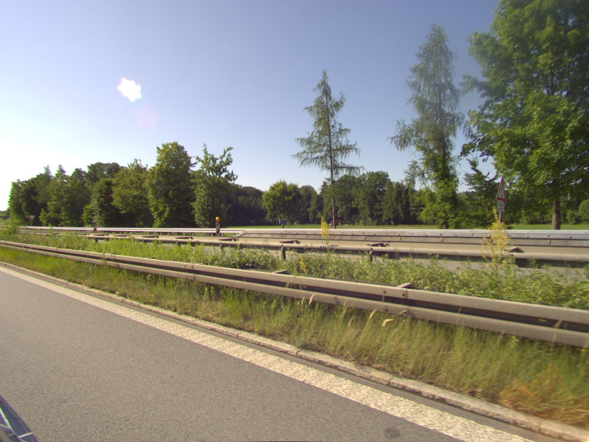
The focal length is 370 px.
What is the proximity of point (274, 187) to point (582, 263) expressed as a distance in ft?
86.0

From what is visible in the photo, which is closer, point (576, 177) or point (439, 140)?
point (576, 177)

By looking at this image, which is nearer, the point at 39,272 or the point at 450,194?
the point at 39,272

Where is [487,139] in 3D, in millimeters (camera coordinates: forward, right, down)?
(17685, 9196, -3758)

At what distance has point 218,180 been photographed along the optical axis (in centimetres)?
3170

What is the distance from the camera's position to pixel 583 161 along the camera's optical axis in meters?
16.5

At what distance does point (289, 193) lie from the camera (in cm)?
2916

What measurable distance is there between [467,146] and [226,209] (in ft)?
69.5

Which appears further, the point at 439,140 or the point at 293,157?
the point at 293,157

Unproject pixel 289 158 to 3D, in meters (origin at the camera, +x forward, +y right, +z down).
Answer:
(25.20, -0.32, -4.16)

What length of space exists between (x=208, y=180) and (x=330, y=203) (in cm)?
1331

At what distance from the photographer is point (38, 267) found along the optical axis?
1135 cm

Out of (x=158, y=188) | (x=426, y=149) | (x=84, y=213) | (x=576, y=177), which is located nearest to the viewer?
(x=576, y=177)

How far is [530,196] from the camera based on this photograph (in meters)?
19.6

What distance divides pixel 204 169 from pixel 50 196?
56.4 metres

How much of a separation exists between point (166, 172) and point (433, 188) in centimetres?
2624

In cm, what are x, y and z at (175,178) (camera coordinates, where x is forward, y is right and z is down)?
(3661, -1195, -413)

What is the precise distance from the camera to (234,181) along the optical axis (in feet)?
109

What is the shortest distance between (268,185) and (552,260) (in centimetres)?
2532

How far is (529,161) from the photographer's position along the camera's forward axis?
1462 centimetres

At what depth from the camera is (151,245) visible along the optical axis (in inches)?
403

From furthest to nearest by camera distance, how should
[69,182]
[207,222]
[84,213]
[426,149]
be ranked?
1. [84,213]
2. [69,182]
3. [207,222]
4. [426,149]

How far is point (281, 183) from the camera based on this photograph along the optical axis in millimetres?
29617
